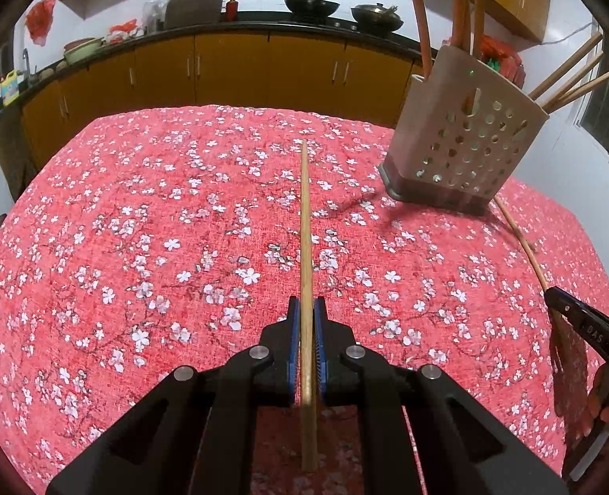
Report the depth difference of the point at <440, 118> with respect to the point at <156, 330>.
(1) 35 millimeters
(2) 151 millimeters
(3) 72 millimeters
Answer: (1) 35 millimeters
What's the depth to the point at <247, 258>?
(1) 35 millimeters
(2) 71 millimeters
(3) 17 millimeters
(4) 146 millimeters
Answer: (4) 146 millimeters
Which is closest to the camera between the point at <148, 302> and the point at <325, 417>?
(1) the point at <325, 417>
(2) the point at <148, 302>
Answer: (1) the point at <325, 417>
Give me the range from the camera to the point at <511, 233>.
(1) 216 millimeters
(2) 339 millimeters
(3) 531 millimeters
Answer: (1) 216 millimeters
For this image, determine the depth of the point at <496, 155>.
(1) 83 millimeters
(2) 22 millimeters
(3) 43 millimeters
(4) 161 millimeters
Answer: (4) 161 millimeters
